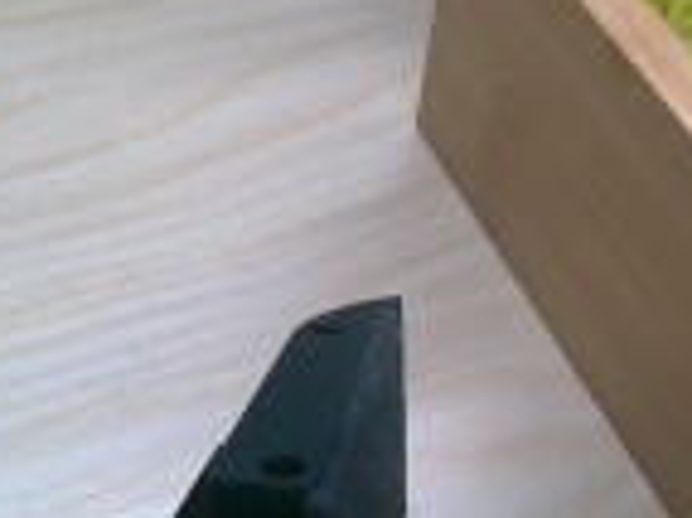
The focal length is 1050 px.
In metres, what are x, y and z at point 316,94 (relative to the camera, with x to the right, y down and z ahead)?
(-0.006, -0.041, 0.273)

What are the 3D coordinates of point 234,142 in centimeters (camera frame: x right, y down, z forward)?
(-2.5, -2.7, 26.1)

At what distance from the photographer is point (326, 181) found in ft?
0.834

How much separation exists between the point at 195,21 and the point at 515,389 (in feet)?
0.439

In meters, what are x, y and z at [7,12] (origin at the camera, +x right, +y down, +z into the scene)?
(-0.082, -0.061, 0.285)

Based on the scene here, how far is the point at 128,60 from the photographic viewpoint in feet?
0.905

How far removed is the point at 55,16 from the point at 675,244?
0.579 ft

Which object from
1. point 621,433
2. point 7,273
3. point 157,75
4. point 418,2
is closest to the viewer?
point 621,433

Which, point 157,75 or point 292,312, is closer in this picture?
point 292,312

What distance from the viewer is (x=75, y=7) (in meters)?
0.288

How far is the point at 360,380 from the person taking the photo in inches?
3.52

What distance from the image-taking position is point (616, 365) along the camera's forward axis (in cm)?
20.5

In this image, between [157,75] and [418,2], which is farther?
[418,2]

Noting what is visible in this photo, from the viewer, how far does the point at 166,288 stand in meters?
0.231

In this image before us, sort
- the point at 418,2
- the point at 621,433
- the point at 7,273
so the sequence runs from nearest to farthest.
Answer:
the point at 621,433
the point at 7,273
the point at 418,2

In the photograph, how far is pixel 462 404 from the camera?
21.6 centimetres

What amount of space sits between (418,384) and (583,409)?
35 mm

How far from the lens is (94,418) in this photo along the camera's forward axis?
21.1 cm

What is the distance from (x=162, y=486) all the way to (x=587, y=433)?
0.085 meters

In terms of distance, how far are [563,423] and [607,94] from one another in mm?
70

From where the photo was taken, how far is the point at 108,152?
255 millimetres

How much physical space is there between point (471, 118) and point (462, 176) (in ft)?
0.058
